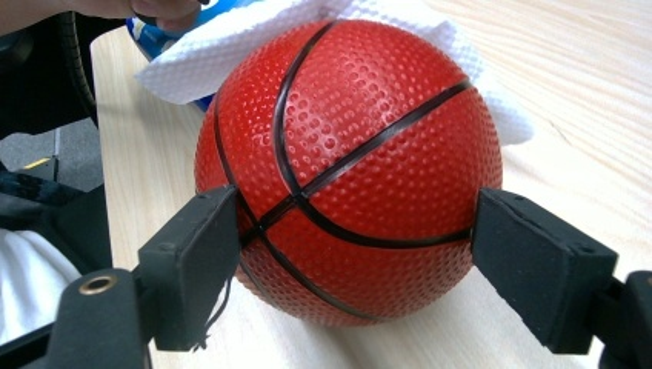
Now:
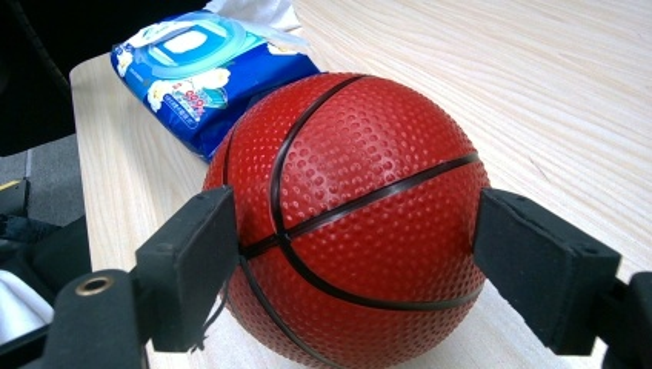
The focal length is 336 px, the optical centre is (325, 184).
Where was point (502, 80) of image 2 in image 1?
[525, 44]
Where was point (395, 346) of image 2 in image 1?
[395, 281]
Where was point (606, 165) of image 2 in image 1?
[635, 128]
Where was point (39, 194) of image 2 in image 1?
[66, 171]
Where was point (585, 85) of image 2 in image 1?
[616, 47]
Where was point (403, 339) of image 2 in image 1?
[403, 273]
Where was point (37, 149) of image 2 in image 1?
[64, 129]
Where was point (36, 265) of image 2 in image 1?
[60, 226]
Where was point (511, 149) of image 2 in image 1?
[531, 113]
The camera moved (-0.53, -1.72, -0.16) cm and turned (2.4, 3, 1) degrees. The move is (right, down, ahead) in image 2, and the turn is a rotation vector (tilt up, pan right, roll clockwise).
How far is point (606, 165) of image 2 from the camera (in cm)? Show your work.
Match in image 1: (635, 128)
Lens distortion: small
With the camera's turn undone = (635, 128) rotated by (-2.4, -3, -1) degrees = (601, 140)
Shift in y = 140 − 165 = -25 px
Pixels from centre = 140 − 184 = -44 px
Depth = (focal length × move down − pixels from centre × move ahead) / shift = (336 × (-1.72) − (-44) × (-0.16)) / (-25) = (-577.92 − 7.04) / (-25) = -584.96 / (-25) = 23.4 cm
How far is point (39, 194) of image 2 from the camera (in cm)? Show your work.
Match in image 1: (66, 171)
Lens distortion: small
With the camera's turn undone = (66, 171) rotated by (-2.4, -3, -1) degrees = (37, 190)
Shift in y = 190 − 194 = -4 px, too small to triangulate
Depth ≈ 123.0 cm
